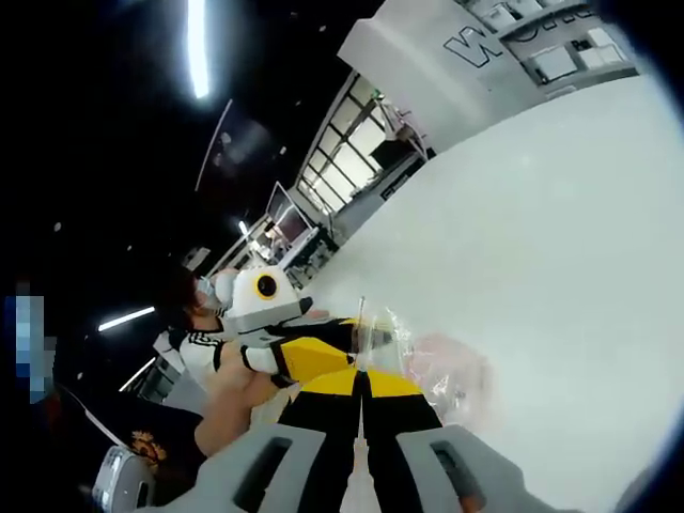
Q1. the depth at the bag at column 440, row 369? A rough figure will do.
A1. 7 inches

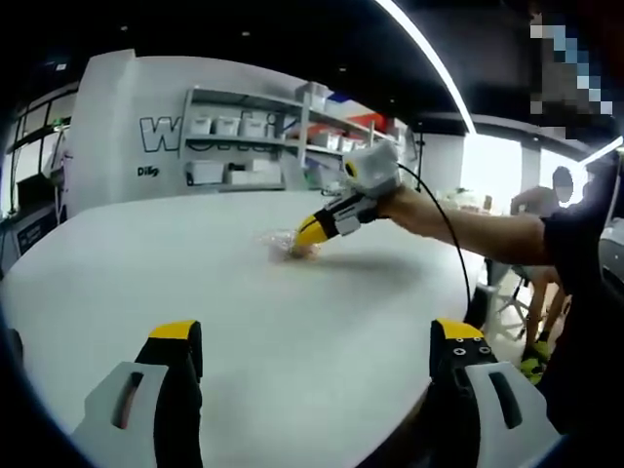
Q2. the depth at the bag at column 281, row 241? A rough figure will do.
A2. 13 inches

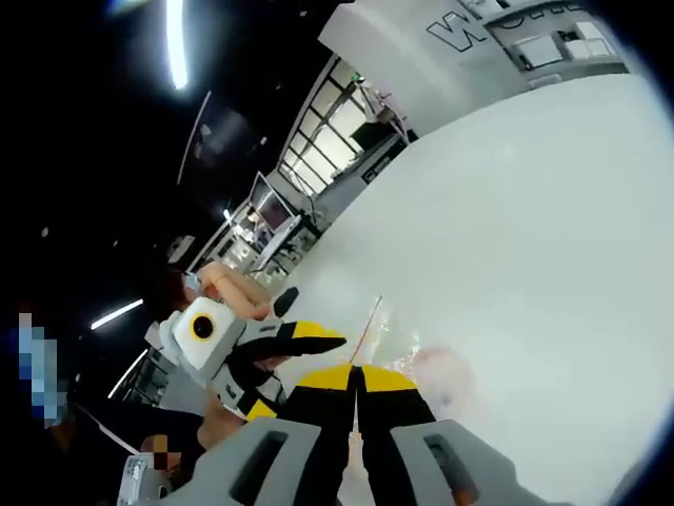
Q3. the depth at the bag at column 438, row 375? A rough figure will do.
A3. 7 inches

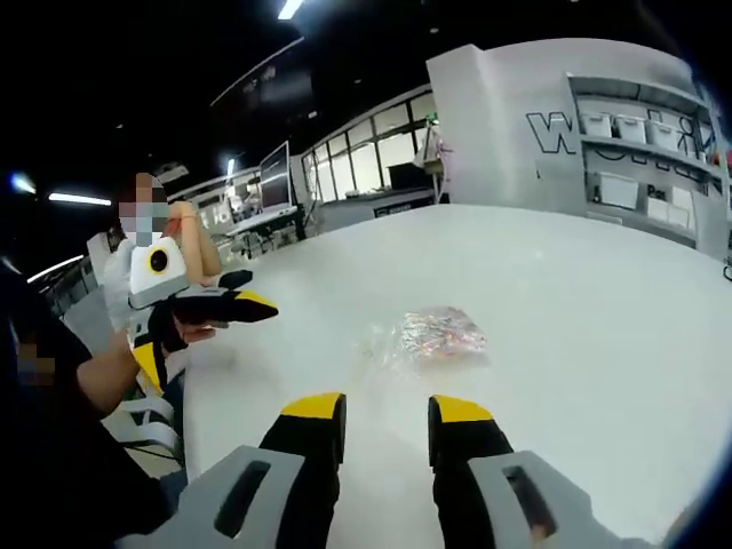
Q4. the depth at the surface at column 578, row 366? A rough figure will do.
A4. 6 inches

